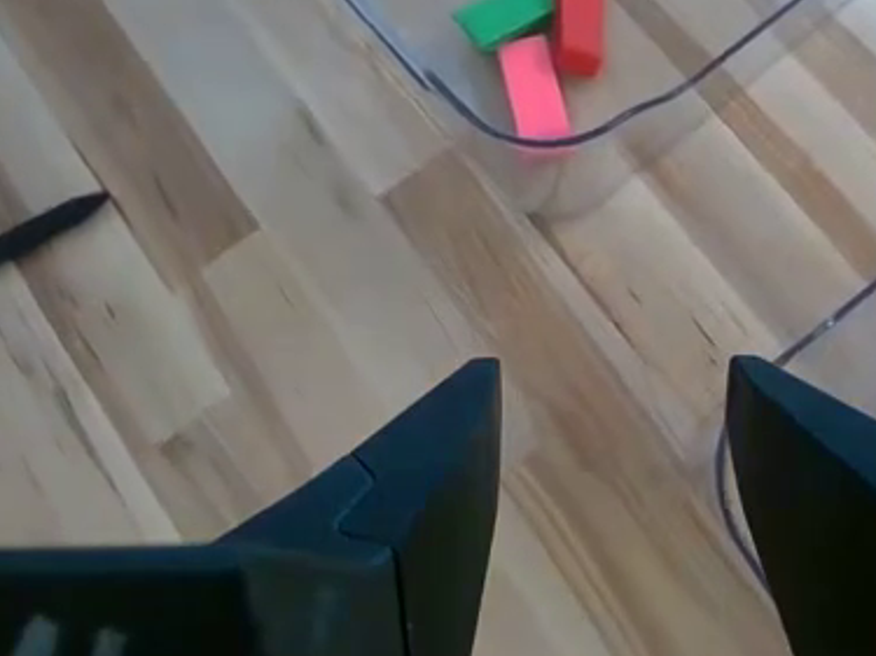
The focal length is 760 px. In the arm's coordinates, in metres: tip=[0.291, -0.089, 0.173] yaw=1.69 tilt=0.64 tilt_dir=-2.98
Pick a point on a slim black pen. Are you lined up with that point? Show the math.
Slim black pen: pixel (10, 246)
Spot straight below the gripper: (596, 446)
Offset right in the picture ~ -0.237 m
Offset up in the picture ~ 0.079 m
Picture right, in the arm's axes = (cos(yaw), sin(yaw)) = (cos(1.69), sin(1.69)) = (-0.119, 0.993)
Picture up, in the arm's axes = (-sin(yaw), cos(yaw)) = (-0.993, -0.119)
Move = offset right * picture right + offset up * picture up = -0.237 * (-0.119, 0.993) + 0.079 * (-0.993, -0.119) = (-0.050, -0.245) m
Goal = tip + move = (0.291, -0.089) + (-0.050, -0.245) = (0.241, -0.334) m
Length of the move = sqrt((-0.050)**2 + (-0.245)**2) = 0.250 m
Lined up (within 0.02 m)? 0.250 >= 0.02, so no
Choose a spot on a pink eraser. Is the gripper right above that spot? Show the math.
Pink eraser: pixel (533, 94)
Spot straight below the gripper: (596, 446)
Offset right in the picture ~ -0.024 m
Offset up in the picture ~ 0.143 m
Picture right, in the arm's axes = (cos(yaw), sin(yaw)) = (cos(1.69), sin(1.69)) = (-0.119, 0.993)
Picture up, in the arm's axes = (-sin(yaw), cos(yaw)) = (-0.993, -0.119)
Move = offset right * picture right + offset up * picture up = -0.024 * (-0.119, 0.993) + 0.143 * (-0.993, -0.119) = (-0.139, -0.041) m
Goal = tip + move = (0.291, -0.089) + (-0.139, -0.041) = (0.152, -0.130) m
Length of the move = sqrt((-0.139)**2 + (-0.041)**2) = 0.145 m
Lined up (within 0.02 m)? 0.145 >= 0.02, so no
